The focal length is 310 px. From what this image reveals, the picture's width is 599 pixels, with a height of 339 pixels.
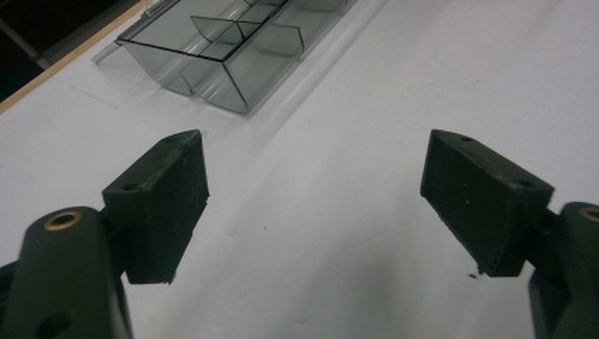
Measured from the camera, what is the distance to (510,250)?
0.073 m

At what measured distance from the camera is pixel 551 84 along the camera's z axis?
0.154 m

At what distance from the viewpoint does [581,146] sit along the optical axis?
0.131m

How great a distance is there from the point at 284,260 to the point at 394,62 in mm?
141

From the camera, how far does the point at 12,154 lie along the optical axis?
261mm

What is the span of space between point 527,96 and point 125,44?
261mm

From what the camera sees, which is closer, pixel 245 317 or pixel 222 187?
pixel 245 317

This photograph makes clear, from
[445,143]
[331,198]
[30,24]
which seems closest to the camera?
[445,143]

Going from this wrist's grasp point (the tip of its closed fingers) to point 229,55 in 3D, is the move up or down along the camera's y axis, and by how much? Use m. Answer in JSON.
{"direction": "up", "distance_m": 0.057}

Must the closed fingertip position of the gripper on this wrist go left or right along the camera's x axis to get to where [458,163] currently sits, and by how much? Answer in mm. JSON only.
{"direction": "right", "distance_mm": 40}

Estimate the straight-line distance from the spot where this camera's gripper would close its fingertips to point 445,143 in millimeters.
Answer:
42

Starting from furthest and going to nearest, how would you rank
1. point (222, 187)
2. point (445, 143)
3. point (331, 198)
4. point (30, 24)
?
point (30, 24) > point (222, 187) > point (331, 198) > point (445, 143)

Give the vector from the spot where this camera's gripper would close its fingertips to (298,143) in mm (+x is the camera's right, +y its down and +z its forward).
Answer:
(-5, -11, 69)

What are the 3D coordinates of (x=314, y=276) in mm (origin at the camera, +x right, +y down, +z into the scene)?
(6, 45, 130)

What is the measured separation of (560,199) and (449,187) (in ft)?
0.217

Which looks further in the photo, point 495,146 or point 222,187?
point 222,187

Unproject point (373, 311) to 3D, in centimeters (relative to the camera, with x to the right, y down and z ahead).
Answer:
(2.8, 5.4, 11.6)

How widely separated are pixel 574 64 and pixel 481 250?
143 mm

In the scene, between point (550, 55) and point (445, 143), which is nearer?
point (445, 143)

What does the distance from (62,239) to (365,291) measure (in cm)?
10.1

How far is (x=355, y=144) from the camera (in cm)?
16.5

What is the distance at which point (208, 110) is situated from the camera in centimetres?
22.0

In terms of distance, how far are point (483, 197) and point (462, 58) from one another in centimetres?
13.6

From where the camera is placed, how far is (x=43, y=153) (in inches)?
9.84

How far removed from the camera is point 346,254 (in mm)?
132

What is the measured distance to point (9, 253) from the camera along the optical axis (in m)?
0.190

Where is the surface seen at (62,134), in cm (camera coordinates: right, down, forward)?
(-20.1, -3.0, 25.8)
